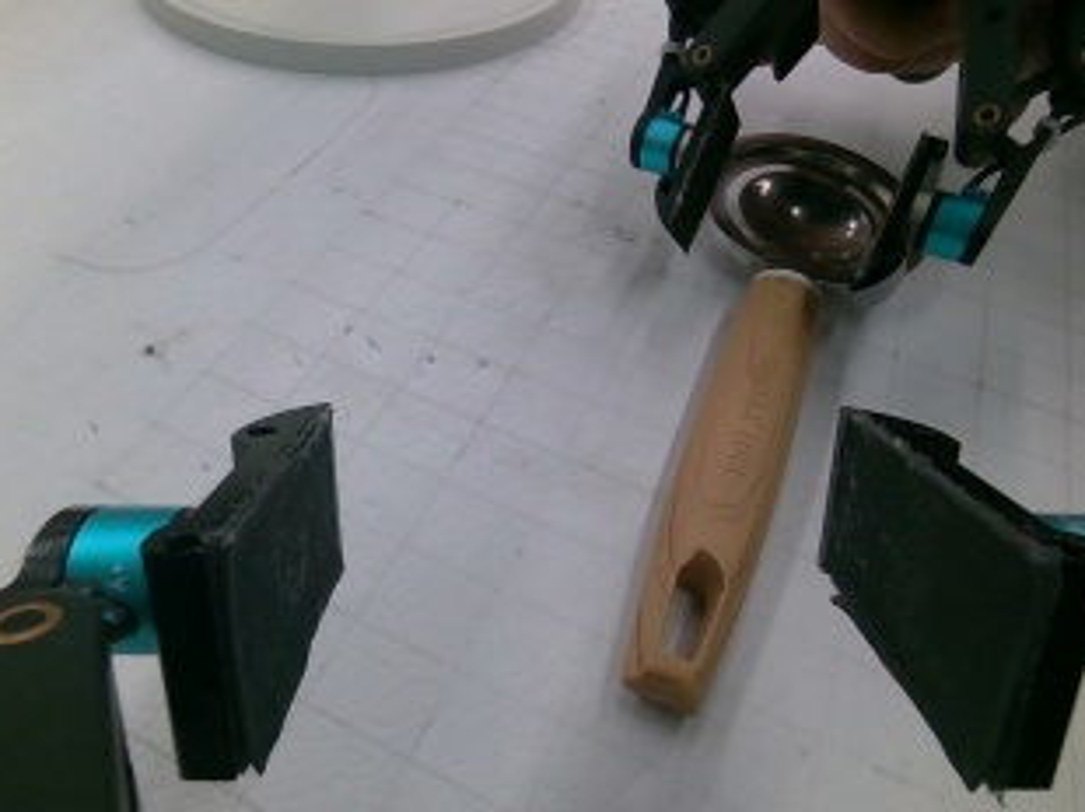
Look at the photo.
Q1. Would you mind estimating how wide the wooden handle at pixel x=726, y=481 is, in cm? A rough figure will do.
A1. 2 centimeters

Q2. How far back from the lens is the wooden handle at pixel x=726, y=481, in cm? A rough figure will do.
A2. 17 centimeters

